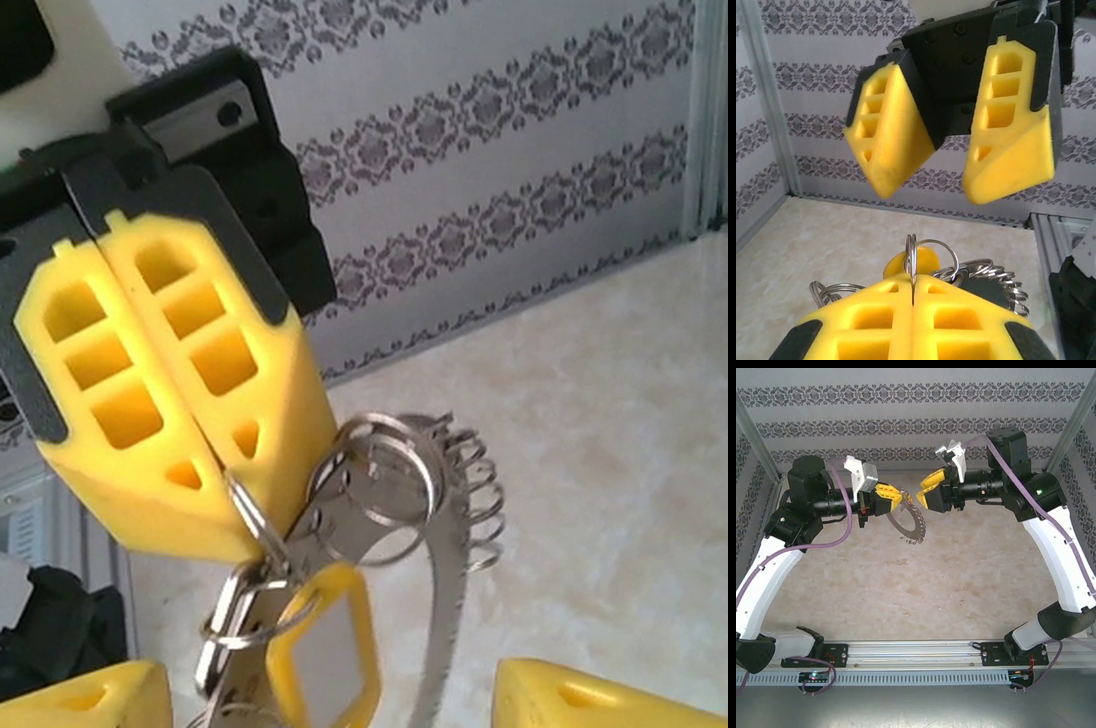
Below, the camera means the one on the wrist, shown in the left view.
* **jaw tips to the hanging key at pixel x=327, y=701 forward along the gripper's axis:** 2.2 centimetres
